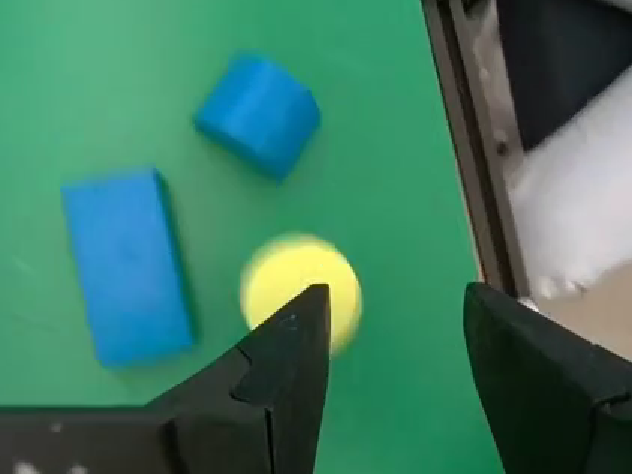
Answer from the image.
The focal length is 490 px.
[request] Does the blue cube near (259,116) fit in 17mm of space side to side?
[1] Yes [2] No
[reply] [2] No
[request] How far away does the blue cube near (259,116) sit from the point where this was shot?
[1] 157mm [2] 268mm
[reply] [1] 157mm
